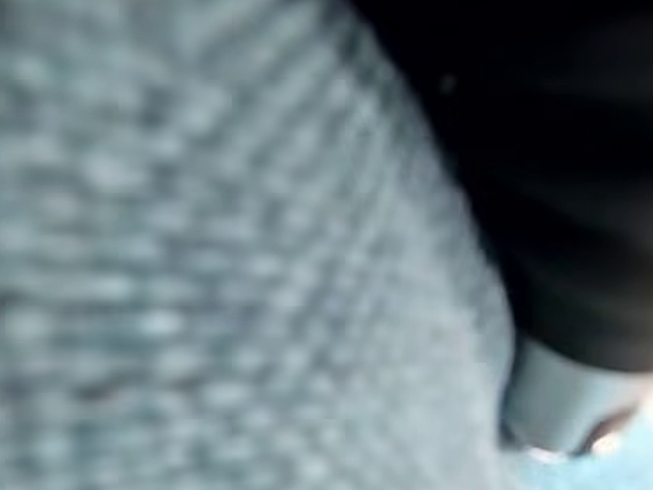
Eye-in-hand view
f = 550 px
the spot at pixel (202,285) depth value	0.049 m
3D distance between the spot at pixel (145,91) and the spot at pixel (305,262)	0.020 m
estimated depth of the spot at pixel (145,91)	0.050 m
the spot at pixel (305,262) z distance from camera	0.051 m
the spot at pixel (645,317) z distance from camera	0.062 m
